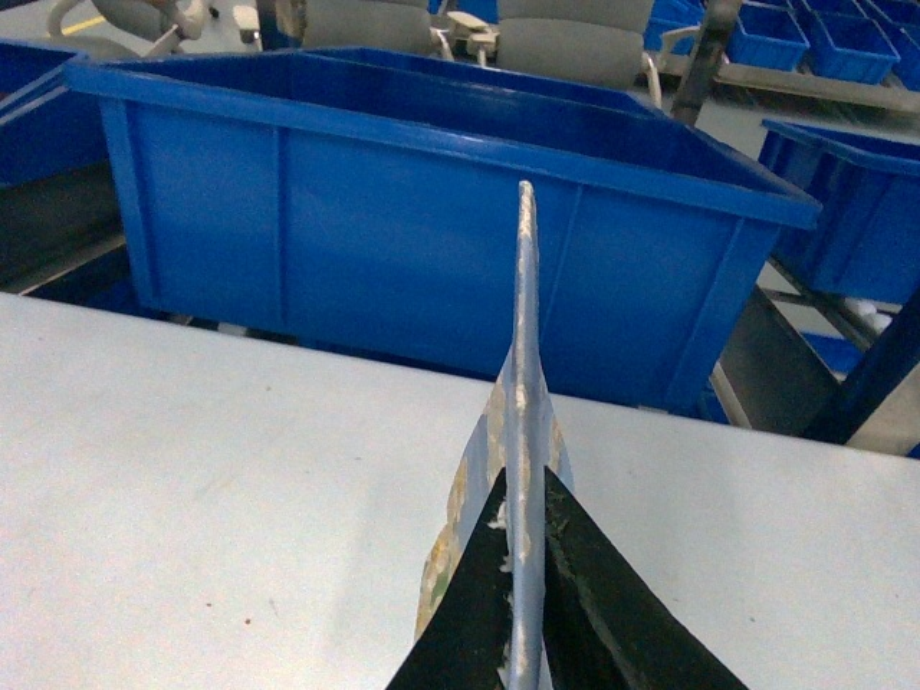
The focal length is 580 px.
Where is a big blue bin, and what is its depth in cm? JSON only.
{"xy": [314, 197], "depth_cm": 37.2}
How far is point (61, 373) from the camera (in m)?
0.326
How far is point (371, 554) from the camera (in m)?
0.265
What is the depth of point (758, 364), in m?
0.510
